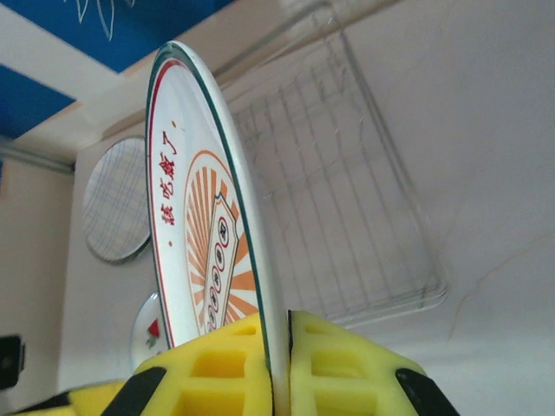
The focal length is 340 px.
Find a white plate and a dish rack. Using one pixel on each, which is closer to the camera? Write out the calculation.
White plate: pixel (214, 270), depth ≈ 15.8 cm
Dish rack: pixel (357, 260), depth ≈ 45.7 cm
Depths: 15.8 < 45.7
Closer: white plate
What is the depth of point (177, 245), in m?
0.20
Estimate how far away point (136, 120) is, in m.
0.77
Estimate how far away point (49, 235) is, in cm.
84.1
